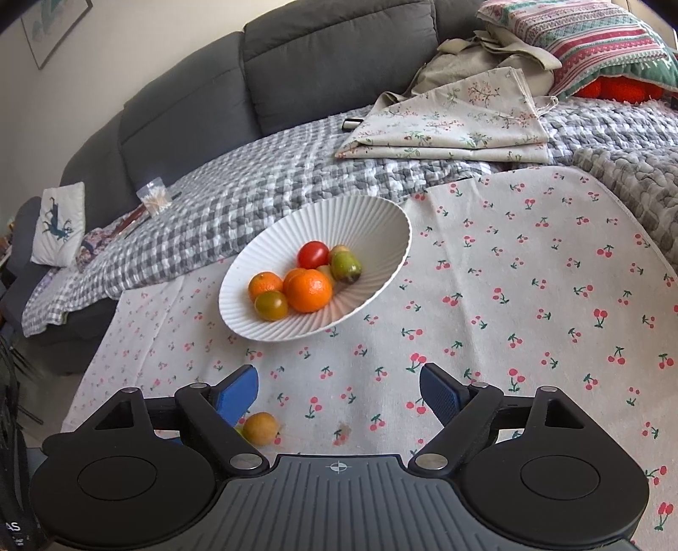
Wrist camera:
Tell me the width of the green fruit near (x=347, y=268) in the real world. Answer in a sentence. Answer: The green fruit near (x=347, y=268) is roughly 30 millimetres across.
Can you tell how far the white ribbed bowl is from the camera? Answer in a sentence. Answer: Relative to the camera, the white ribbed bowl sits at a depth of 343 millimetres.
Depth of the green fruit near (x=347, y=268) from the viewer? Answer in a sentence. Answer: The distance between the camera and the green fruit near (x=347, y=268) comes out to 298 millimetres.
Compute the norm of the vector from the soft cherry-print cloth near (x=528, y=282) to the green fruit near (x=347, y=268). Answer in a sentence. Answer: Measured in 3D, the distance from the soft cherry-print cloth near (x=528, y=282) to the green fruit near (x=347, y=268) is 168 millimetres.
